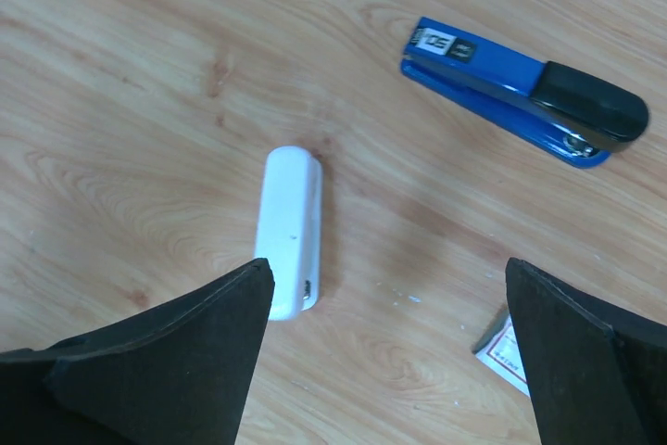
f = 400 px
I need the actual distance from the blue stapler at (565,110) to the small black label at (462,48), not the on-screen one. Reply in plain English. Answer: roughly 69mm
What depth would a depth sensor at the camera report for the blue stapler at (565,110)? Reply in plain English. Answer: Estimated at 216mm.
